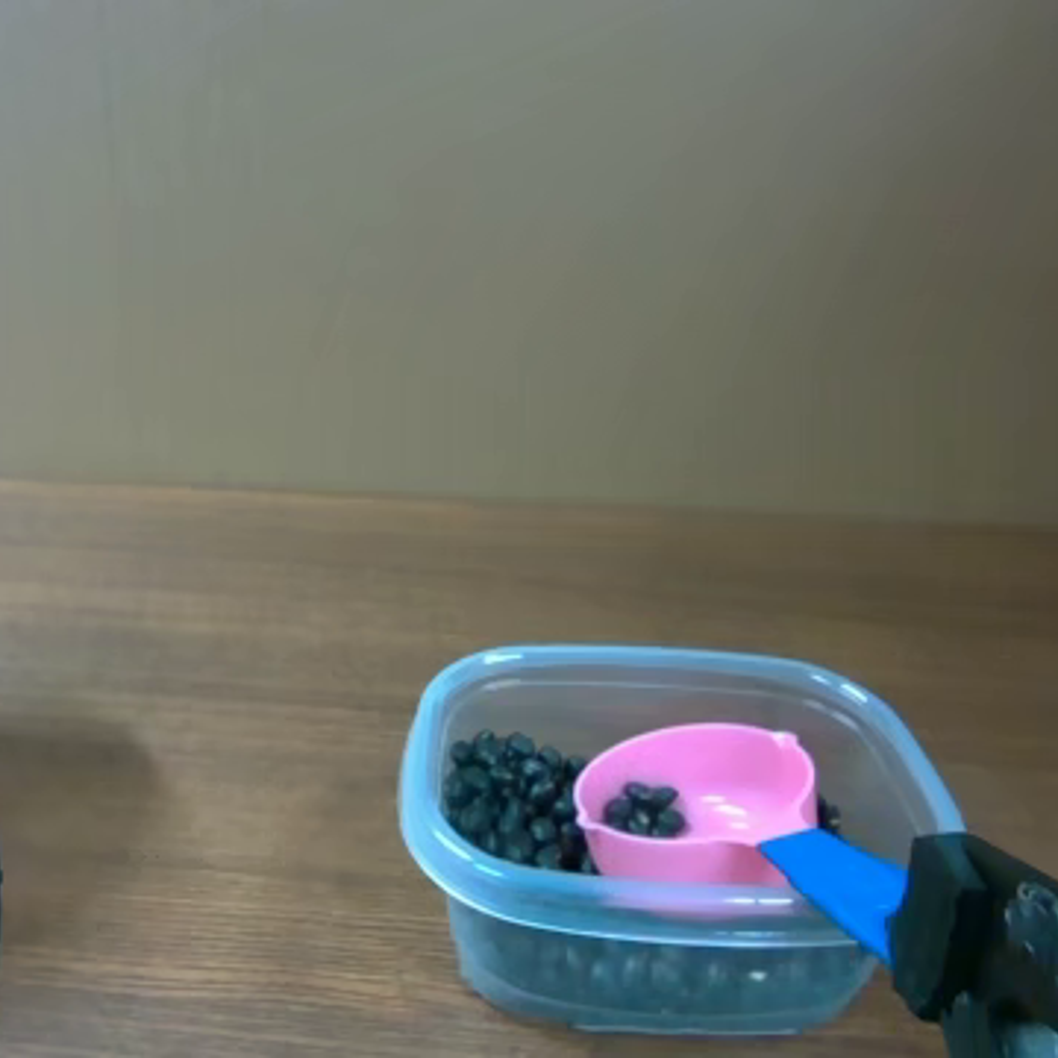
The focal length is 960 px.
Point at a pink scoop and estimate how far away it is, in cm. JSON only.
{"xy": [739, 768], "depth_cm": 32.2}
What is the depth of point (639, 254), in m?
0.569
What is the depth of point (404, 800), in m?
0.273
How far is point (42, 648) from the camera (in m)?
0.459
